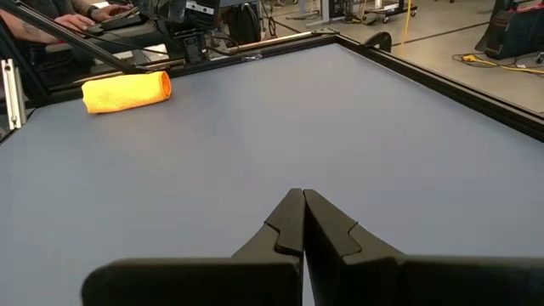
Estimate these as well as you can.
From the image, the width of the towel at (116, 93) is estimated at 66 millimeters.
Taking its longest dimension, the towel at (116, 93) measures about 173 millimeters.
